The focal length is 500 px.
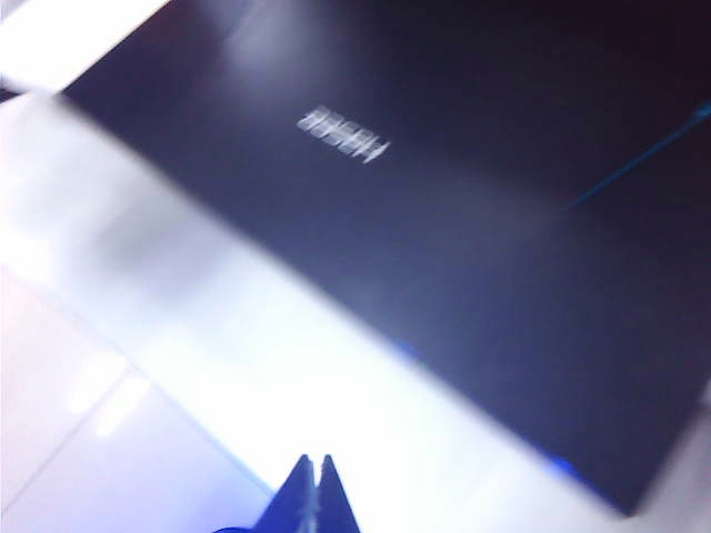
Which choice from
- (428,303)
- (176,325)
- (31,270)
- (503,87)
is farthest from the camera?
(31,270)

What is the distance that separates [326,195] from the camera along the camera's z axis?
0.756 feet

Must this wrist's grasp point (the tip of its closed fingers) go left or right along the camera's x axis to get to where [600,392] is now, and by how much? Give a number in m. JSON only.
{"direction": "right", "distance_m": 0.090}

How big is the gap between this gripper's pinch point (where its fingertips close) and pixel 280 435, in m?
0.176

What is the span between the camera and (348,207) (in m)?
0.225

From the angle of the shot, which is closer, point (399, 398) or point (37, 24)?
point (399, 398)

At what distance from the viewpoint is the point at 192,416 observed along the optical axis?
27.6cm

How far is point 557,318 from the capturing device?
0.186 meters

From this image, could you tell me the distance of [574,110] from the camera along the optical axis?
225 mm

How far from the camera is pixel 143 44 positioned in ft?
1.036

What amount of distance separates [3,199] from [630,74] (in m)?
0.424

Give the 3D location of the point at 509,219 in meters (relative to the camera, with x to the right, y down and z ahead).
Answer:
(0.060, -0.019, 0.207)

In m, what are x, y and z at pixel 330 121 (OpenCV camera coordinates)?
(-0.016, -0.071, 0.251)

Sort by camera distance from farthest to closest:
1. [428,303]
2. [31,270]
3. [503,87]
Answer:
[31,270] > [503,87] > [428,303]

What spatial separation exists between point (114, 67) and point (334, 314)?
20.4 cm

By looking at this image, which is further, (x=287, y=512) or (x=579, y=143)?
(x=579, y=143)

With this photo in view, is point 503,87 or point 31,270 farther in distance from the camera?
point 31,270

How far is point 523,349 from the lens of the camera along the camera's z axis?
0.183 metres

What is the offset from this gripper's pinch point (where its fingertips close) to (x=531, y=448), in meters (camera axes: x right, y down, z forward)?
(0.065, 0.024, 0.073)

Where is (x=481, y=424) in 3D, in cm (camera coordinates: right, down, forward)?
(5.8, 7.7, 24.4)

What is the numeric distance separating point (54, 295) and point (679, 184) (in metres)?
0.355

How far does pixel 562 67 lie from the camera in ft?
0.778

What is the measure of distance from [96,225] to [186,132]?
0.129 metres

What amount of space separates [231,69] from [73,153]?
0.183 m

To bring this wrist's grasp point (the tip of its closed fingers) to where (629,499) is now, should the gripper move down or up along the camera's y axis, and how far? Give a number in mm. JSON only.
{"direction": "down", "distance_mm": 36}

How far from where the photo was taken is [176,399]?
0.925ft

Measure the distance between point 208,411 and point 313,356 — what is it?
0.064 m
